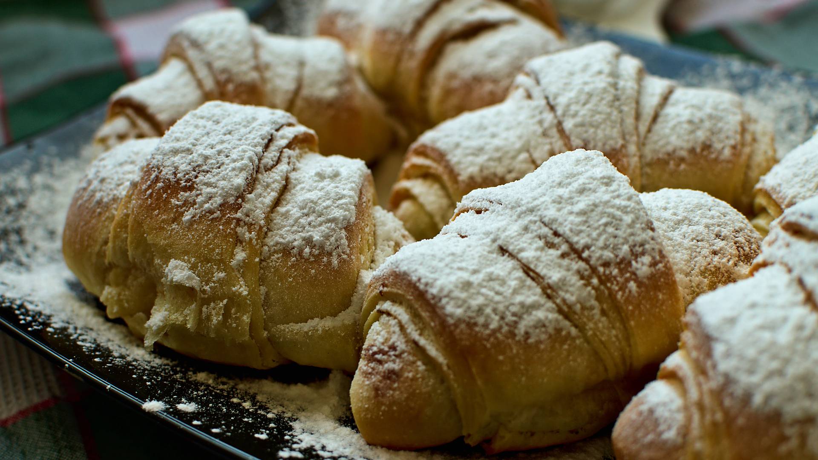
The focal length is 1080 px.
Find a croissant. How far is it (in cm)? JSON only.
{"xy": [537, 307], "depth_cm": 22.5}
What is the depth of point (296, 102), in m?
0.312
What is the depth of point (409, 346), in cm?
22.8
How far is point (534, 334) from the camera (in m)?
0.223
